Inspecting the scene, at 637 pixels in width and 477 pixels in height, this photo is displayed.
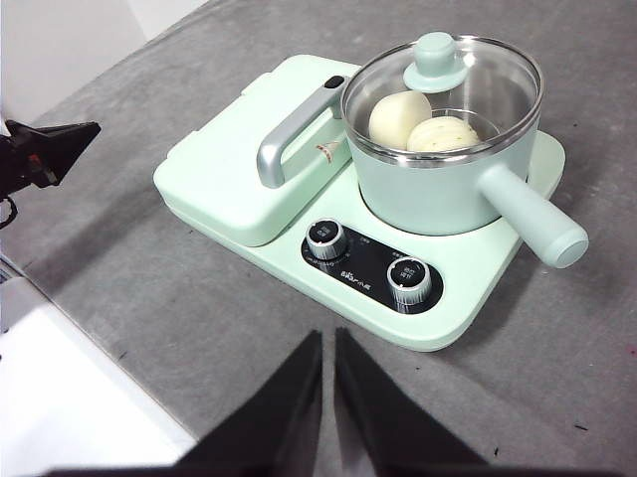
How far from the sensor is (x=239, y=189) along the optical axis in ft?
1.402

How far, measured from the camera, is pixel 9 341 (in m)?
0.486

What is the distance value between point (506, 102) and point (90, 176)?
562 mm

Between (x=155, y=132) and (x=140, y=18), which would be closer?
(x=155, y=132)

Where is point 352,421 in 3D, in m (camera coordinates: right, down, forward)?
(0.005, 0.037, 0.091)

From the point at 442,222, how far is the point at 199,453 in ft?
1.069

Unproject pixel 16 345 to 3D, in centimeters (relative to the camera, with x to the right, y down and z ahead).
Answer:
(-33.0, 11.6, 47.9)

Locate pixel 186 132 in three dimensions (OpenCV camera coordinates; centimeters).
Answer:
(-20.8, -15.6, 66.9)

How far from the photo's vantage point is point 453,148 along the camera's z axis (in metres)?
0.351

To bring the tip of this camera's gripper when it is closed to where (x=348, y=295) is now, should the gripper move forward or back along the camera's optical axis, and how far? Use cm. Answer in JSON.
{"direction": "forward", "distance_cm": 24.2}

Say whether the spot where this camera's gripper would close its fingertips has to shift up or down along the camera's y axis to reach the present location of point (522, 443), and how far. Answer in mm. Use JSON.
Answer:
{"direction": "down", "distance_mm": 118}

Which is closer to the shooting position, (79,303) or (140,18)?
(79,303)

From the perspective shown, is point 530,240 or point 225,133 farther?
point 225,133

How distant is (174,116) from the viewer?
2.312 ft

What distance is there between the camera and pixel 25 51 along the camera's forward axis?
4.203 ft

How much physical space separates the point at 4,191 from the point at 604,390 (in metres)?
0.551

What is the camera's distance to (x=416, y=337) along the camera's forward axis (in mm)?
331

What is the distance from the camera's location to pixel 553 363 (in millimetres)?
351

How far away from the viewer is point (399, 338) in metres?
0.338

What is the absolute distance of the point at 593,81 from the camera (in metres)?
0.545

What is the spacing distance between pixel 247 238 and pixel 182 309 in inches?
4.65

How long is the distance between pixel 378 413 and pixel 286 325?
1.156ft

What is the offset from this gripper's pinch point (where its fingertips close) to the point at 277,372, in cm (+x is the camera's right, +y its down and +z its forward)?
(-1.2, 0.0, -2.7)

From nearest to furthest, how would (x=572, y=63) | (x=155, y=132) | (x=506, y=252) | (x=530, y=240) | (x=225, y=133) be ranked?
(x=530, y=240)
(x=506, y=252)
(x=225, y=133)
(x=572, y=63)
(x=155, y=132)

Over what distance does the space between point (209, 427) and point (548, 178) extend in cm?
36.4

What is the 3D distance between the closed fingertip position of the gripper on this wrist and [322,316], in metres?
0.302

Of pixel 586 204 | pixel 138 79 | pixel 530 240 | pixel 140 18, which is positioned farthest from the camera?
pixel 140 18
